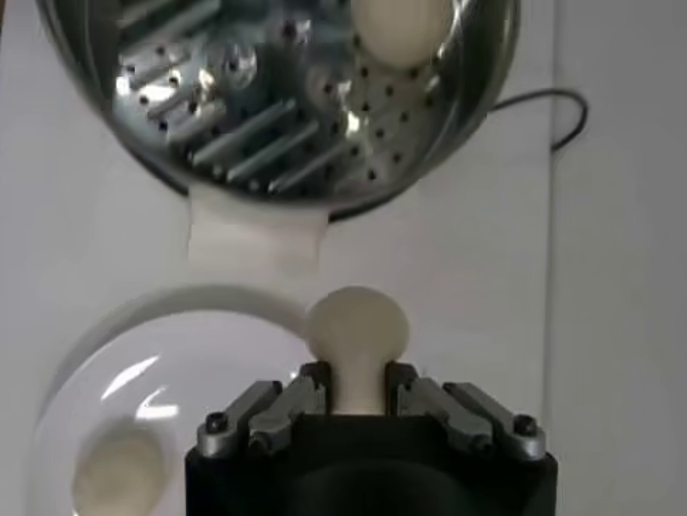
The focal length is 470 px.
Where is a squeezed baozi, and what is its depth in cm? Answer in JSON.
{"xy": [356, 333], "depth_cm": 23.3}
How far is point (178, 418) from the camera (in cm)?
45.0
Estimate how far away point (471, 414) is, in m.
0.161
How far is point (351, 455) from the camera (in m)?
0.144
